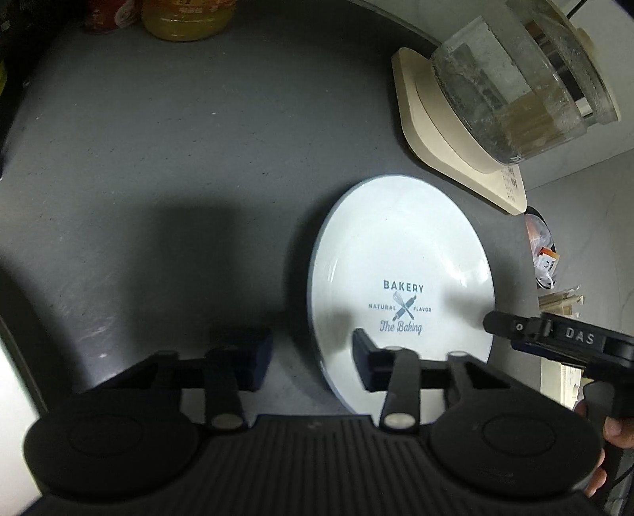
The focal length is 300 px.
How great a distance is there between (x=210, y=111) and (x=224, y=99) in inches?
0.63

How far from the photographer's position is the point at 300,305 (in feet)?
0.586

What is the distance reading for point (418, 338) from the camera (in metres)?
0.206

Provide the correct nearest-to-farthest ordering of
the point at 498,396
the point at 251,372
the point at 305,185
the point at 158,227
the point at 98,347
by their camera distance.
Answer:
the point at 498,396
the point at 251,372
the point at 98,347
the point at 158,227
the point at 305,185

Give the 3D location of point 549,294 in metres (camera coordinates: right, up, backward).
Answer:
(0.734, -0.091, -0.693)

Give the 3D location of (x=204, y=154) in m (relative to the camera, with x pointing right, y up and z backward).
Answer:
(-0.069, 0.069, -0.169)

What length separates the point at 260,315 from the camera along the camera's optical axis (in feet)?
0.546

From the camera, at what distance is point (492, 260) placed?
0.286 m

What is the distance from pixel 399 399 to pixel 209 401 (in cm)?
4.9

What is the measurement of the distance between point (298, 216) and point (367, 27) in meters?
0.248

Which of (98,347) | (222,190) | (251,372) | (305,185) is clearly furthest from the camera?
(305,185)

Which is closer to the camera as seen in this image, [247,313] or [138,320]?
[138,320]

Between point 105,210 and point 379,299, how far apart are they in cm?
18.3

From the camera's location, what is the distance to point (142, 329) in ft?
0.446

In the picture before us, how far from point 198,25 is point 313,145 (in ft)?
0.462

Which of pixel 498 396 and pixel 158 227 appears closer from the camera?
pixel 498 396

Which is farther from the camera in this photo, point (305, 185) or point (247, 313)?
point (305, 185)

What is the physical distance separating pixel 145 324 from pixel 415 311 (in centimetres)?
18.0

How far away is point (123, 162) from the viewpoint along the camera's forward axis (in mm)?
145

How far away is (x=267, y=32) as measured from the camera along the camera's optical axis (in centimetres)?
21.1

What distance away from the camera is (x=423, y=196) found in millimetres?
203

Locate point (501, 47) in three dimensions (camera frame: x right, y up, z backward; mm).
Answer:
(148, 171, -148)

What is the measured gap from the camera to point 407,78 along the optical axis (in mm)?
240
